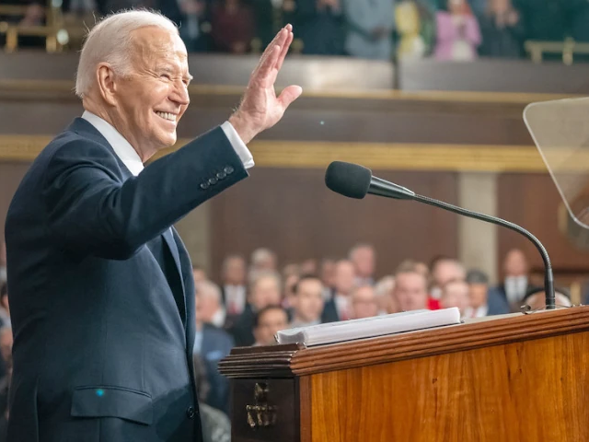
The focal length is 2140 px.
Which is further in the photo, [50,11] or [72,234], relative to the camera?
[50,11]

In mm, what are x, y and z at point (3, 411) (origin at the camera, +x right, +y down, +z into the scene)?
(-1270, 829, 9320)

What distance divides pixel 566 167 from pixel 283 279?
11.0m

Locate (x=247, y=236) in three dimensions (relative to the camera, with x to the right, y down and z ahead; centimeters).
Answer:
(-42, 13, 1890)

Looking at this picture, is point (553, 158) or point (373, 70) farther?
point (373, 70)

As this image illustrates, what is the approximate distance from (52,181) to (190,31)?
14.1 metres

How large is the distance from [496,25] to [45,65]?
402 centimetres

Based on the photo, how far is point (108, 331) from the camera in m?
3.82

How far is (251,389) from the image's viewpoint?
366 centimetres

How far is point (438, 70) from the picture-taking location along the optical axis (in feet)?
59.5

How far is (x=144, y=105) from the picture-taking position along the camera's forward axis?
428 cm

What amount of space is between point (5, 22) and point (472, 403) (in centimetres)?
1488

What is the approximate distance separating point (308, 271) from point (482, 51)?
369cm

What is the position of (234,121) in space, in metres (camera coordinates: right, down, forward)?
(-0.10, -0.17, 3.70)

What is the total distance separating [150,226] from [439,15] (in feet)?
48.9

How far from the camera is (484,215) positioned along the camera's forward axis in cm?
393

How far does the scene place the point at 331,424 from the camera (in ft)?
10.7

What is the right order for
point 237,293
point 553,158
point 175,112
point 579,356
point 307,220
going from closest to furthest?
point 579,356 → point 175,112 → point 553,158 → point 237,293 → point 307,220

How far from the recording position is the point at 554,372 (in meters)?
3.45

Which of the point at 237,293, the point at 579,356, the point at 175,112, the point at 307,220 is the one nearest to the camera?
the point at 579,356

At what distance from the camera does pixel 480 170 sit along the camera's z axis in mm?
19055

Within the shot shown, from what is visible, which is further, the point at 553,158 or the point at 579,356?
the point at 553,158

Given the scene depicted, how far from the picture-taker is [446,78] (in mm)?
18222
